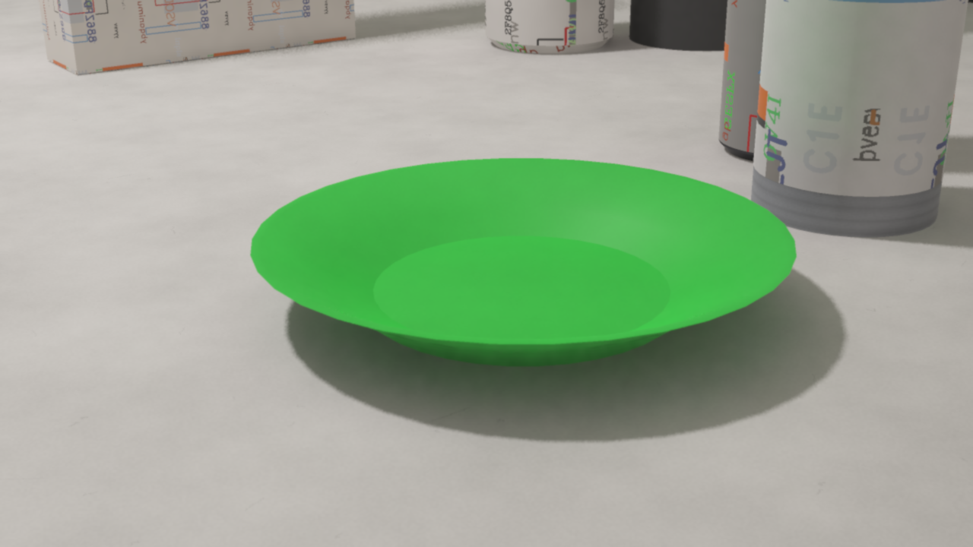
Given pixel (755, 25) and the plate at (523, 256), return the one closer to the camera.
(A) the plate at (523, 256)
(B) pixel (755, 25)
A

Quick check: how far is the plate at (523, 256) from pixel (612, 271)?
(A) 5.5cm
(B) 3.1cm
B

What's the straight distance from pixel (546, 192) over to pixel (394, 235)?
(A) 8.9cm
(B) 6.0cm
B

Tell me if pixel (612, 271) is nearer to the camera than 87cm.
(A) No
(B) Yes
B

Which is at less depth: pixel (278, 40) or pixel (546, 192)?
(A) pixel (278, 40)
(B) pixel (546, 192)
B

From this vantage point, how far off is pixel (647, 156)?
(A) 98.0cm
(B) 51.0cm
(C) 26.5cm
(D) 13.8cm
B

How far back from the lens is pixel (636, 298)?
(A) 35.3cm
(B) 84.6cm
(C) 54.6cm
A

